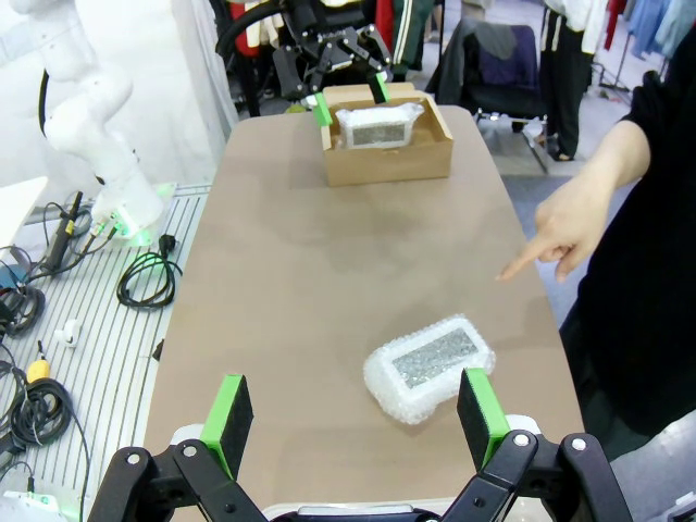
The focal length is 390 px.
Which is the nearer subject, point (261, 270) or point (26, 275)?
point (261, 270)

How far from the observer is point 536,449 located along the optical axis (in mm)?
88

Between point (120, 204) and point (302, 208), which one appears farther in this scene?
point (120, 204)

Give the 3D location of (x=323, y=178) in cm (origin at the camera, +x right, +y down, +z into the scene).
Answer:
(-5.0, -18.0, 77.8)

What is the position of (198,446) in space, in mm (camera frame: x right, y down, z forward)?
(-39, 46, 92)

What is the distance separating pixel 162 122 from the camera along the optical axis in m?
1.799

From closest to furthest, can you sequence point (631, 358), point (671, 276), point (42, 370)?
point (671, 276) < point (631, 358) < point (42, 370)

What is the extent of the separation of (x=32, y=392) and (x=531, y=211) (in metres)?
2.193

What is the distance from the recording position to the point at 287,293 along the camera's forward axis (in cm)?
60.6

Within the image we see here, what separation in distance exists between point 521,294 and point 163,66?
5.921 feet

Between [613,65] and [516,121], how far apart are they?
2.232 meters

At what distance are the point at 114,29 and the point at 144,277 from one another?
4.537 ft

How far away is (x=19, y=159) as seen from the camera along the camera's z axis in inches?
69.39

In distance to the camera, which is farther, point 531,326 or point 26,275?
point 26,275

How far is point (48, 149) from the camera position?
5.839 ft

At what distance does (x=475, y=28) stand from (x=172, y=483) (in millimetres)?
2372

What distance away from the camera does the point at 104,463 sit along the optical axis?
1.815 feet

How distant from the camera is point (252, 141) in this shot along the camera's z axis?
888 mm

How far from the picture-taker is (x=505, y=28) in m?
1.861

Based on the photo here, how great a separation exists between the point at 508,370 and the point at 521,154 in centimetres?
214.8

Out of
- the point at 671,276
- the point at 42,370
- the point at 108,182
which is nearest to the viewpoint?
the point at 671,276

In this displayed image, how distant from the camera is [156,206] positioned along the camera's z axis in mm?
918

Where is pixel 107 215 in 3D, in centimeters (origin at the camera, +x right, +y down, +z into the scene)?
(-58.9, -13.0, 83.9)
